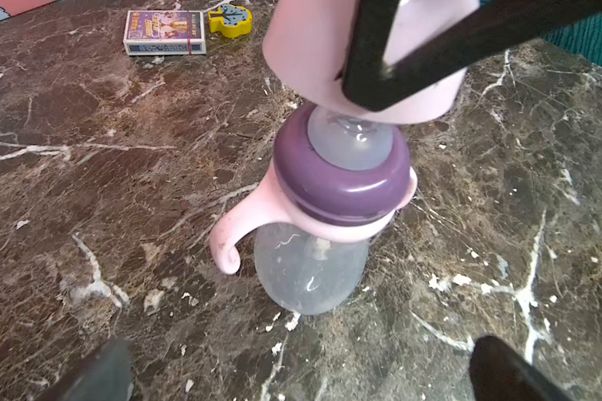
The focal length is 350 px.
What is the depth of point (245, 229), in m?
0.176
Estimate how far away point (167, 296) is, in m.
0.253
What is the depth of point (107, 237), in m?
0.273
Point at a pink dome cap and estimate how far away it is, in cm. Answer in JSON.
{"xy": [307, 14], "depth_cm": 11.2}
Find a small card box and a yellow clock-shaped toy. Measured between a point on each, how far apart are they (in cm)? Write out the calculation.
Small card box: pixel (164, 31), depth ≈ 40.5 cm
Yellow clock-shaped toy: pixel (232, 20), depth ≈ 44.3 cm
Offset across the image ≈ 7.6 cm
Depth offset = 44.3 - 40.5 = 3.8 cm
Straight-line distance = √(offset across the image² + depth offset²) = √(7.6² + 3.8²) = 8.5 cm
